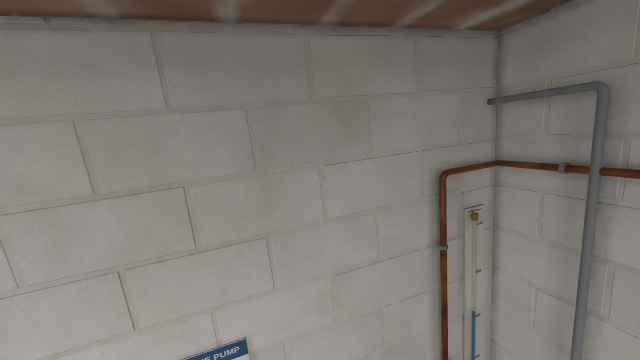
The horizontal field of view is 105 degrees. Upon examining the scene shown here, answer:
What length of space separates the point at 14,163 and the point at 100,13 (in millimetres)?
397

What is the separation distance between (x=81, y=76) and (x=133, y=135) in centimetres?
16.4

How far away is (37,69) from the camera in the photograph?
55.9cm

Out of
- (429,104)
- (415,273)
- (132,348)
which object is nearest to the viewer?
(132,348)

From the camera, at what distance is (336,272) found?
0.897 meters

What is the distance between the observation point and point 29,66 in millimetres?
554

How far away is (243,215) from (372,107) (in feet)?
1.816

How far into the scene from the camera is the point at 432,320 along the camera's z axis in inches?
42.99

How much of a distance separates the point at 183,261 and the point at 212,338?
0.907 ft

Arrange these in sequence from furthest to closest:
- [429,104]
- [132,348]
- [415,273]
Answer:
[415,273] > [429,104] > [132,348]

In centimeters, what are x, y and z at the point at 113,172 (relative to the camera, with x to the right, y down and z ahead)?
(-52.8, -1.9, 63.4)

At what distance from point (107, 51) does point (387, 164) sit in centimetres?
85.2

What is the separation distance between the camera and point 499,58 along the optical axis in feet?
3.257

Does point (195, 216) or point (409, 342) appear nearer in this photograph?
point (195, 216)

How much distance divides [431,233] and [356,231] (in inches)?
13.71

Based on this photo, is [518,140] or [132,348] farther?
[518,140]

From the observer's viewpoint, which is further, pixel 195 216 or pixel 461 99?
pixel 461 99

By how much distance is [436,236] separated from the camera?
1.029 meters

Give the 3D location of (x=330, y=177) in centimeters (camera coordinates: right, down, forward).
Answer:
(3.5, -0.8, 83.3)

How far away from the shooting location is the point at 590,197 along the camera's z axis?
29.86 inches

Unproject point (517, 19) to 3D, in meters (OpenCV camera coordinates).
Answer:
(0.704, -0.572, 0.883)

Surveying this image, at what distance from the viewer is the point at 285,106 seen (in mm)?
751

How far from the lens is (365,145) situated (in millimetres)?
859
